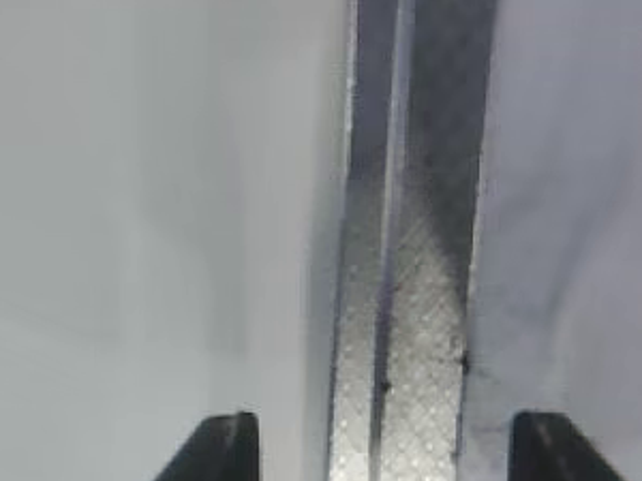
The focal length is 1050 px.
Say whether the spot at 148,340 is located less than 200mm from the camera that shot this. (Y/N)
Y

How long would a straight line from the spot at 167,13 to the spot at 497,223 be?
roughly 43mm

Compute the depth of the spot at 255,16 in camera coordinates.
roughly 113mm

